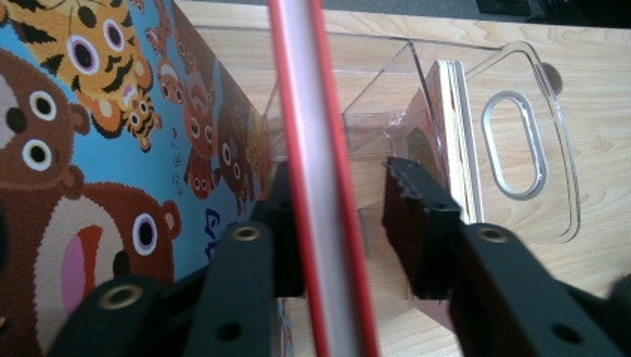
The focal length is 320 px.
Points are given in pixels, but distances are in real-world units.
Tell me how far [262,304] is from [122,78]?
7.3cm

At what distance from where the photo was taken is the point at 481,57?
255mm

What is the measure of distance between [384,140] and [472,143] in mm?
132

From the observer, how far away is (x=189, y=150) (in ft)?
0.402

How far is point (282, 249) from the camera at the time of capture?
82 millimetres

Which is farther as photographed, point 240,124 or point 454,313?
point 240,124

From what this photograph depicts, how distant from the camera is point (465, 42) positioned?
40.8 centimetres

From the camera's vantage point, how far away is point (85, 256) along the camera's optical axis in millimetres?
67

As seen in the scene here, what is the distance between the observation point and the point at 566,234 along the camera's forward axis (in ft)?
0.668

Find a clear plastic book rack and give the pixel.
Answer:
(521,149)

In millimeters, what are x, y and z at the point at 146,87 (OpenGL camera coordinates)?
(-52, 28, -98)

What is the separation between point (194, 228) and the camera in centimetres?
11.8

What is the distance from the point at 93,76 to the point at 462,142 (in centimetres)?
19.2

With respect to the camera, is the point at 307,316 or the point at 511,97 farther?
the point at 307,316

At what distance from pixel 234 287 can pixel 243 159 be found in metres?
0.145

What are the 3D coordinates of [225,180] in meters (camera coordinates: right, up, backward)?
(-0.044, -0.001, -0.159)

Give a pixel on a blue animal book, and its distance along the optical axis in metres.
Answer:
[95, 149], 0.074 metres

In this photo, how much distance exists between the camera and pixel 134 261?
82 mm

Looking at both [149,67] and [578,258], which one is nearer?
[149,67]
